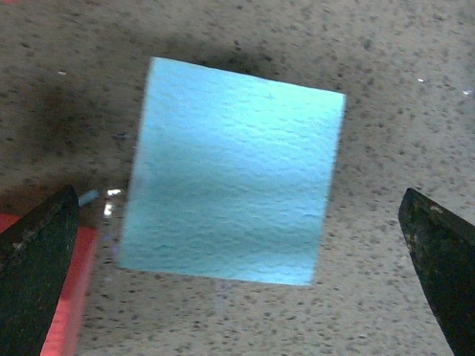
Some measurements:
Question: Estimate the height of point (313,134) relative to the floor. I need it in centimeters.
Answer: 6.3 centimetres

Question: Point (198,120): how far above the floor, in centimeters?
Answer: 6.2 centimetres

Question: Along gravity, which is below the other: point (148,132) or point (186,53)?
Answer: Point (186,53)

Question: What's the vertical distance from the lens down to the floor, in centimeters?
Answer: 16.6 centimetres

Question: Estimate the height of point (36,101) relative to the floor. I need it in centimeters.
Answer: 0.0 centimetres

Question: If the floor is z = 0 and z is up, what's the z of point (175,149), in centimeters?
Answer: 6.2 centimetres

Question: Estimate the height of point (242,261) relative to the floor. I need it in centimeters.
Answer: 6.2 centimetres

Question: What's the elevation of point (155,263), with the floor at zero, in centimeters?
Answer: 6.2 centimetres

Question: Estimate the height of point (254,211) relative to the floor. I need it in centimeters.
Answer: 6.3 centimetres

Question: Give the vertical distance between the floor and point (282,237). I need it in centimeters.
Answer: 6.3 centimetres

